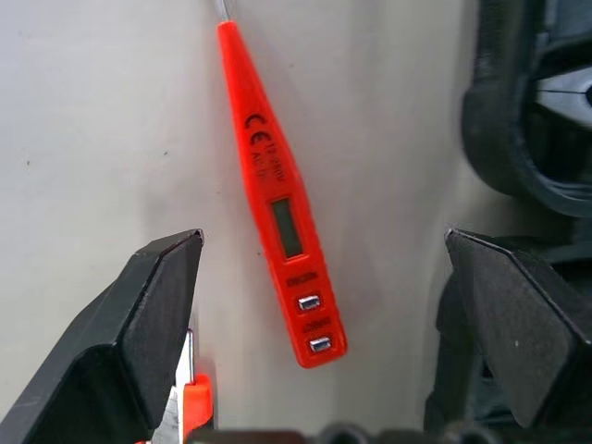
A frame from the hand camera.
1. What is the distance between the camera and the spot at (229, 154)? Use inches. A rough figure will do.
4in.
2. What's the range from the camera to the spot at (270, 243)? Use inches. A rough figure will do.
4in.
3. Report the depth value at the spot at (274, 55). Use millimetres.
108mm.
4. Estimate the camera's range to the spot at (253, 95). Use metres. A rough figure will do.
0.10m.
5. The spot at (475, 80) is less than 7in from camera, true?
Yes.
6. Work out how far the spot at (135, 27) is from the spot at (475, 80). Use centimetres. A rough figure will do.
10cm.
